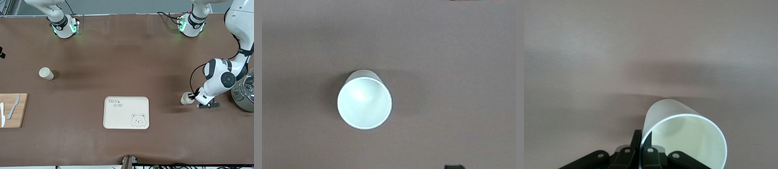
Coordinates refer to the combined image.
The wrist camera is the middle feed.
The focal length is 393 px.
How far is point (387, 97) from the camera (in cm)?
55.6
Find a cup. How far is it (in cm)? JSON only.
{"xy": [363, 100], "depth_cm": 57.4}
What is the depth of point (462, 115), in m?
0.637
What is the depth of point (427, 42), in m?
0.618
